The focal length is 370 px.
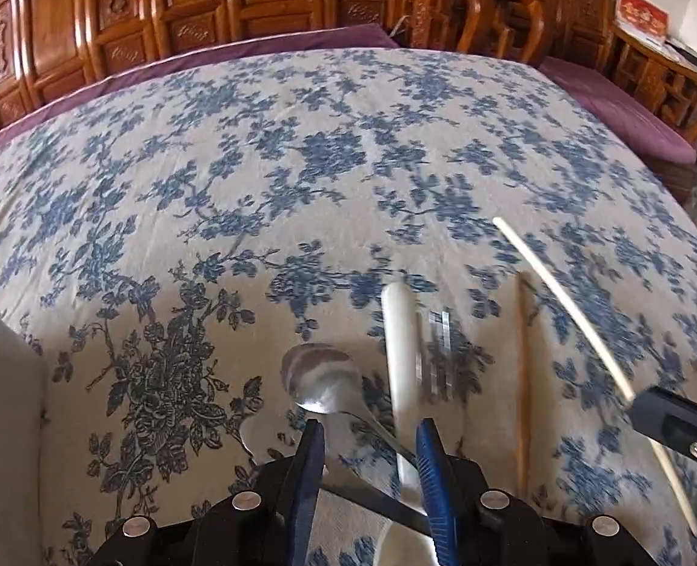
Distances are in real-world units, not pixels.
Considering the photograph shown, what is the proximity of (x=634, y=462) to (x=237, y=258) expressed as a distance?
0.24 meters

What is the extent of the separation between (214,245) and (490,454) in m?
0.18

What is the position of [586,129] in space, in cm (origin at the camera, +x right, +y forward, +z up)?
(27.0, 34.4, 19.1)

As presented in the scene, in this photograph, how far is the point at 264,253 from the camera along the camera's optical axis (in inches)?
7.95

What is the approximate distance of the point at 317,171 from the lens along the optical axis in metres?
0.25

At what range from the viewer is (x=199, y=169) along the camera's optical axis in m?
0.26

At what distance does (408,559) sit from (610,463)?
0.11 metres

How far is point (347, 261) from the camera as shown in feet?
0.65

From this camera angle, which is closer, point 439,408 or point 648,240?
point 439,408

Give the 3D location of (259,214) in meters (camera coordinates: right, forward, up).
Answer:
(-0.055, 0.222, 0.043)

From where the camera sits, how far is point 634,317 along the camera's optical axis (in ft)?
0.60

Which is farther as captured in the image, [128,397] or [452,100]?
[452,100]

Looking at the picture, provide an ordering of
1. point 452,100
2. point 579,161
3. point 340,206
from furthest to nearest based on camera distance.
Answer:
point 452,100, point 579,161, point 340,206

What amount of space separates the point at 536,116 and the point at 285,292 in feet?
1.11

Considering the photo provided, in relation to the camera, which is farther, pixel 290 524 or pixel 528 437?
pixel 528 437

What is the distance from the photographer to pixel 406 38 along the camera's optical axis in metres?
0.80

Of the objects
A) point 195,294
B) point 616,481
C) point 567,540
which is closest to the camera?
point 567,540

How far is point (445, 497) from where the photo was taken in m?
0.07

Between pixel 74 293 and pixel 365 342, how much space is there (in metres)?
0.18

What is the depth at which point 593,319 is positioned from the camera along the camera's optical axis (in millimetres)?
180

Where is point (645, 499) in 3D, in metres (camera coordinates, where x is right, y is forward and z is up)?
(0.145, 0.114, -0.100)

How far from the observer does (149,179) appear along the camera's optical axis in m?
0.25

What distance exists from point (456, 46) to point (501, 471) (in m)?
0.73
